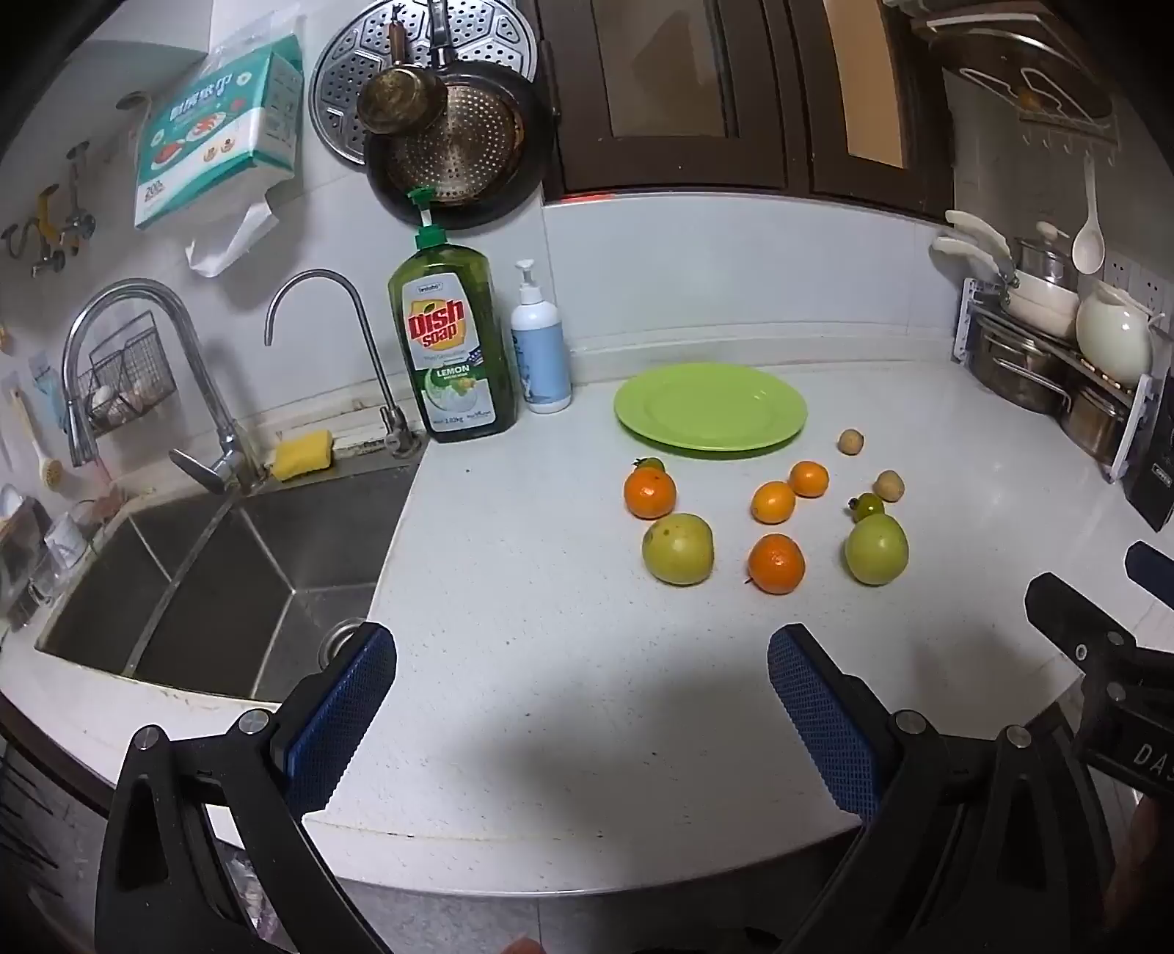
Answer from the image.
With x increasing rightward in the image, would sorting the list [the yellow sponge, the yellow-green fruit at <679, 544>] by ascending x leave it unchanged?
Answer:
yes
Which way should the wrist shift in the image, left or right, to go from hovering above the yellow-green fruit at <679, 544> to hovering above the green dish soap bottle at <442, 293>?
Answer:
left
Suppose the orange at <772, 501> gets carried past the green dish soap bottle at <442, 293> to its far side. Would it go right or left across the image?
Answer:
left
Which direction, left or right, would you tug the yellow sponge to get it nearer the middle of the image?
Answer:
right
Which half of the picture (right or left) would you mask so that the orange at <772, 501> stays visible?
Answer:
left
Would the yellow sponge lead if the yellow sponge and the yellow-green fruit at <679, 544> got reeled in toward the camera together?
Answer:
no
